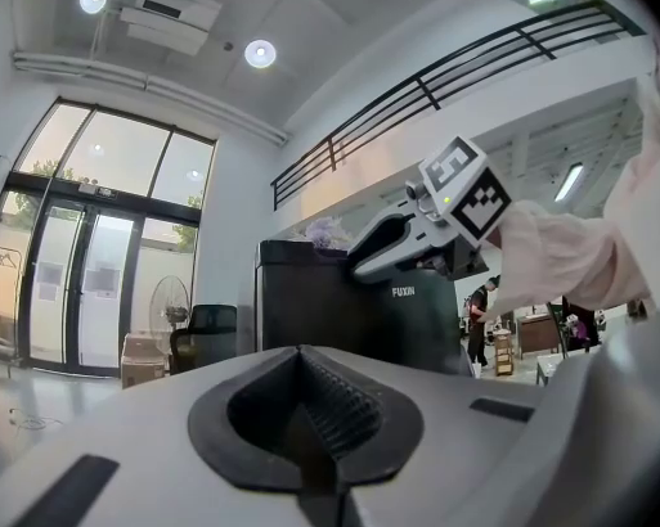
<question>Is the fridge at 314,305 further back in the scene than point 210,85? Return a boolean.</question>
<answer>false</answer>
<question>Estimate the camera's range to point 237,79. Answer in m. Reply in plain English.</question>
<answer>The range from the camera to point 237,79 is 2.903 m.</answer>
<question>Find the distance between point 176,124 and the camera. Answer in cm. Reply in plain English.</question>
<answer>Point 176,124 sits 260.3 cm from the camera.</answer>
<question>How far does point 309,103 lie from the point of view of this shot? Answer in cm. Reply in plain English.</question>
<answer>Measured from the camera, point 309,103 is 317.2 cm away.</answer>
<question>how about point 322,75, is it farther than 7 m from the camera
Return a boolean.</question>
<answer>false</answer>
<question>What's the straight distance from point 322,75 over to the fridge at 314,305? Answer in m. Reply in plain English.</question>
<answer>The Euclidean distance from point 322,75 to the fridge at 314,305 measures 4.611 m.</answer>
